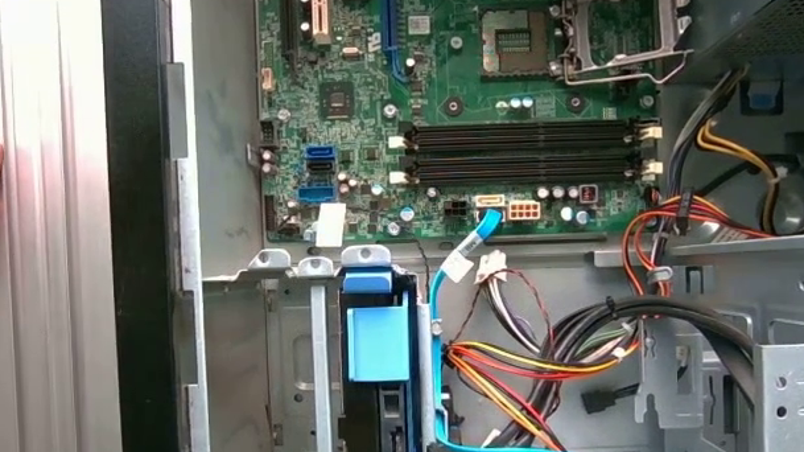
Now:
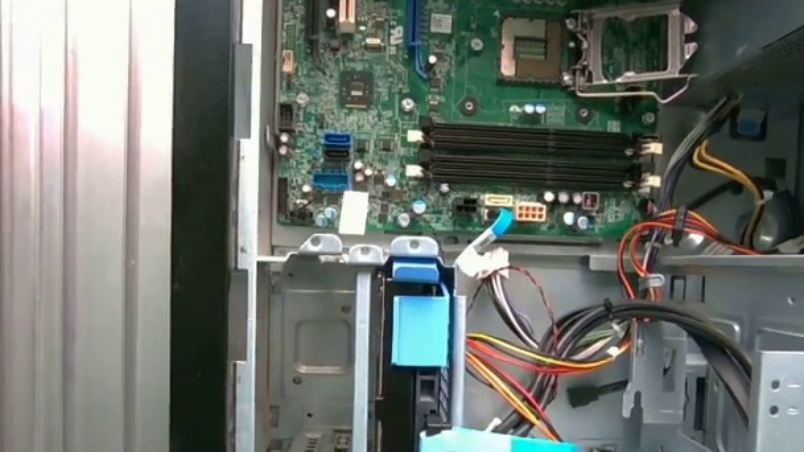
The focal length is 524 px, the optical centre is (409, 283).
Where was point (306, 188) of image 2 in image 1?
[292, 203]
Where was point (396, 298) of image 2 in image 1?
[350, 310]
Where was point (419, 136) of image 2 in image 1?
[400, 142]
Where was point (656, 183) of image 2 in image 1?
[658, 169]
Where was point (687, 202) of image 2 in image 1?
[694, 187]
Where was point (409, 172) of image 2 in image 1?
[393, 179]
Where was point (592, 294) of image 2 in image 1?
[599, 292]
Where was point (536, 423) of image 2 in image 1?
[537, 433]
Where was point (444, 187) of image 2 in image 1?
[431, 191]
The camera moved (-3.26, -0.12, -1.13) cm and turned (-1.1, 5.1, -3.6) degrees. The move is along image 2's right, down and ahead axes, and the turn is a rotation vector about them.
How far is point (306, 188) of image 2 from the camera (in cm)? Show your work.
In image 1: (292, 203)
Lens distortion: small
With the camera's turn undone = (292, 203) rotated by (1.1, -5.1, 3.6) degrees = (247, 182)
Shift in x = 247 − 306 = -59 px
Pixels from centre = 247 − 409 = -162 px
Depth = (focal length × move right − pixels from centre × move ahead) / shift = (524 × (-3.26) − (-162) × (-1.13)) / (-59) = (-1708.24 − 183.06) / (-59) = -1891.3 / (-59) = 32.1 cm
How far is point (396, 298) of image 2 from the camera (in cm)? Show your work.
In image 1: (350, 310)
Lens distortion: small
With the camera's turn undone = (350, 310) rotated by (1.1, -5.1, 3.6) degrees = (301, 295)
Shift in x = 301 − 396 = -95 px
Pixels from centre = 301 − 409 = -108 px
Depth = (focal length × move right − pixels from centre × move ahead) / shift = (524 × (-3.26) − (-108) × (-1.13)) / (-95) = (-1708.24 − 122.04) / (-95) = -1830.28 / (-95) = 19.3 cm
